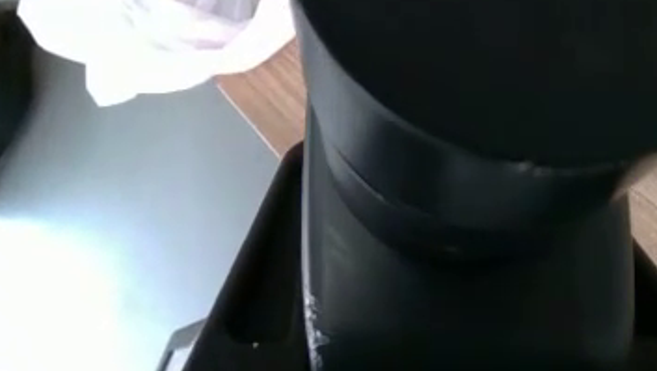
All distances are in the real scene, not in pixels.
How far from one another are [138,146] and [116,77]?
1204mm

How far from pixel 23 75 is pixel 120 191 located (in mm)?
520

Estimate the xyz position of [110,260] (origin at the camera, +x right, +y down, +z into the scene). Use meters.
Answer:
(-0.535, 0.185, 1.534)

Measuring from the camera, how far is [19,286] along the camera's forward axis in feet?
5.66

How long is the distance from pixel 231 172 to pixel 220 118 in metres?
0.13

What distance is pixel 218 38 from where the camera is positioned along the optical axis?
1.328 ft

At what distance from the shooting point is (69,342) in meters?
1.57

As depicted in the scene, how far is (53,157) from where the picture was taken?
1728 mm

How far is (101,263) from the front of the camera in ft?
5.08

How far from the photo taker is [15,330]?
1.70m

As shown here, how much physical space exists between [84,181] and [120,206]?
166 mm

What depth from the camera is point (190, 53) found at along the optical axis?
0.39 m

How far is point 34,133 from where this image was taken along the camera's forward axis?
1.80m

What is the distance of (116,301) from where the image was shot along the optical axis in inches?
59.03

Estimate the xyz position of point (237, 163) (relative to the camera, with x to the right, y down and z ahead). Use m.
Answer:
(-0.195, -0.048, 1.335)

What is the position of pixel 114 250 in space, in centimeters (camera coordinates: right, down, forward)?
(-52.4, 16.1, 153.0)
